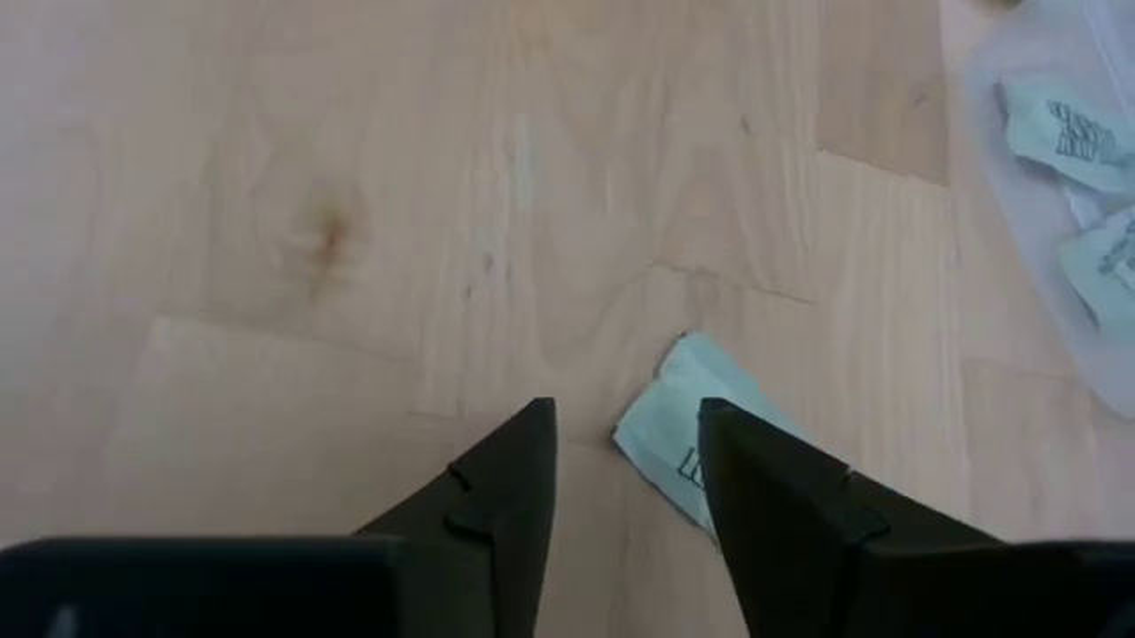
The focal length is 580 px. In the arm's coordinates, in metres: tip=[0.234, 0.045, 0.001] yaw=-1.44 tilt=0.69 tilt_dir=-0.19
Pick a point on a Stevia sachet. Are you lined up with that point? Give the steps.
Stevia sachet: at (683, 442)
Where the gripper would land if lowered vertically: (606, 426)
Gap right in the image ≈ 0.018 m
Gap up in the image ≈ -0.002 m
Image right, in the arm's axes = (cos(yaw), sin(yaw)) = (cos(-1.44), sin(-1.44)) = (0.130, -0.991)
Image up, in the arm's axes = (-sin(yaw), cos(yaw)) = (0.991, 0.130)
Move = gap right * image right + gap up * image up = 0.018 * (0.130, -0.991) + (-0.002) * (0.991, 0.130) = (0.000, -0.018) m
New position = tip + move = (0.234, 0.045) + (0.000, -0.018) = (0.234, 0.027) m
Length of the move = sqrt(0.000^2 + (-0.018)^2) = 0.018 m
Lined up (within 0.02 m)? 0.018 < 0.02, so yes
